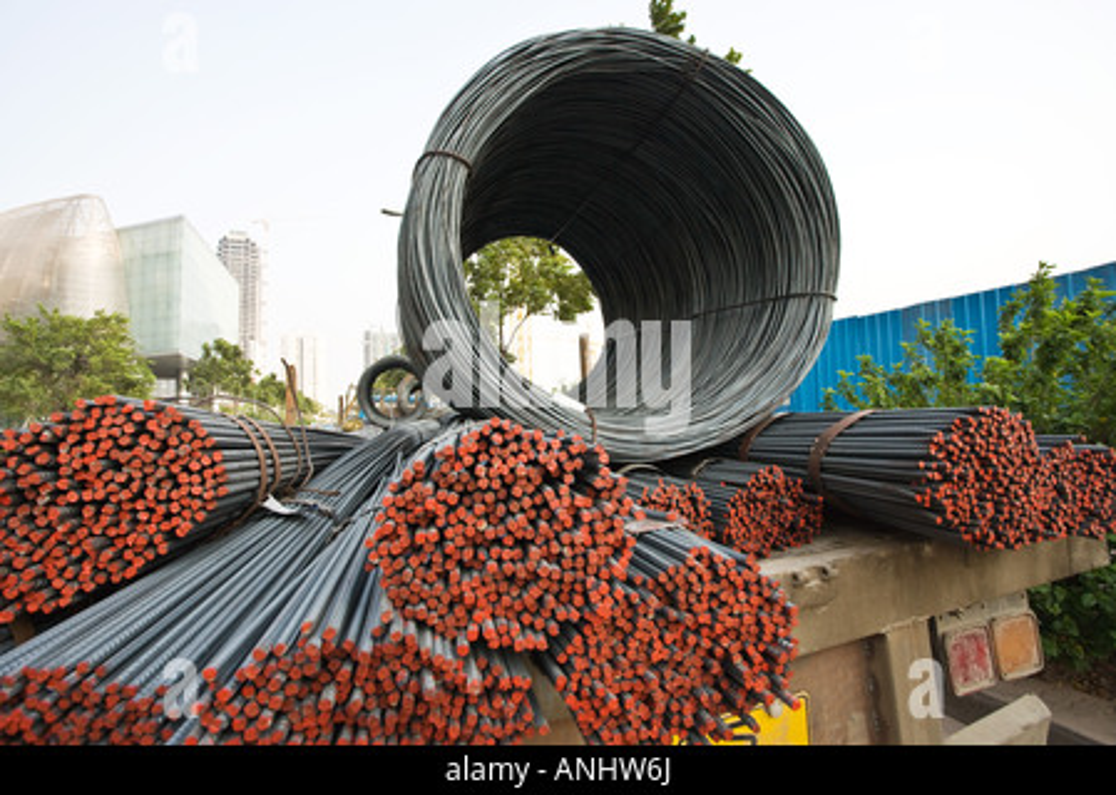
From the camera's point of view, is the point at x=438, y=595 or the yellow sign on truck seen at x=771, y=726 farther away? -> the yellow sign on truck seen at x=771, y=726
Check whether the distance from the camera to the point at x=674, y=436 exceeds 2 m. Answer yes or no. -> no
